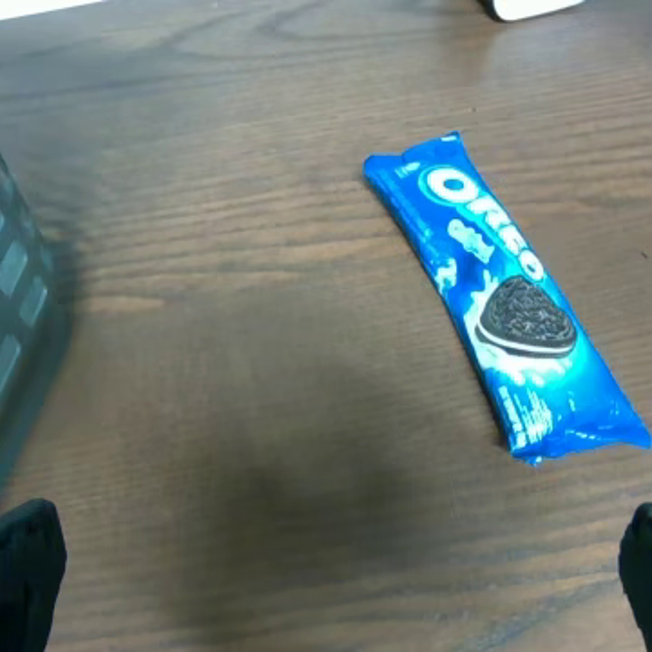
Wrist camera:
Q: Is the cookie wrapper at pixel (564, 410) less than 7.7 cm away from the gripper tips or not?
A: No.
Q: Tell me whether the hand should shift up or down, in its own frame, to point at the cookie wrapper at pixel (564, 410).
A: Down.
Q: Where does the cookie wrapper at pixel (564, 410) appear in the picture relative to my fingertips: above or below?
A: Above.
